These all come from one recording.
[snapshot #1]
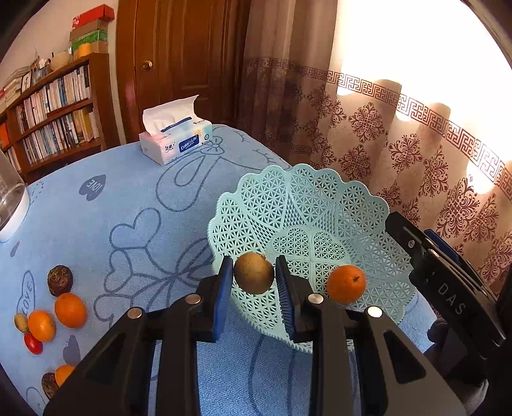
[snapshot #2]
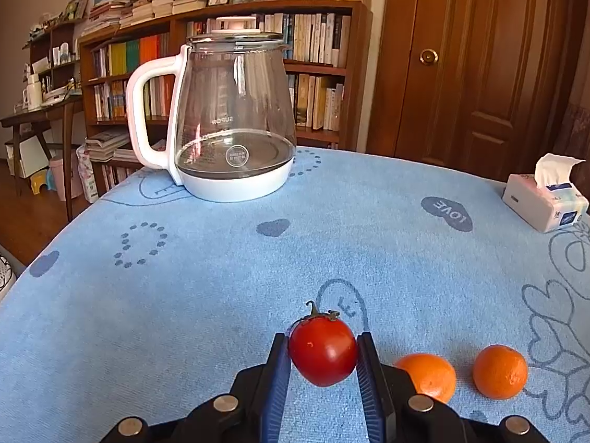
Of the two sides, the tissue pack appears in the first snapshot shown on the left.
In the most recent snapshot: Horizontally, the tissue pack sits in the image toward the right.
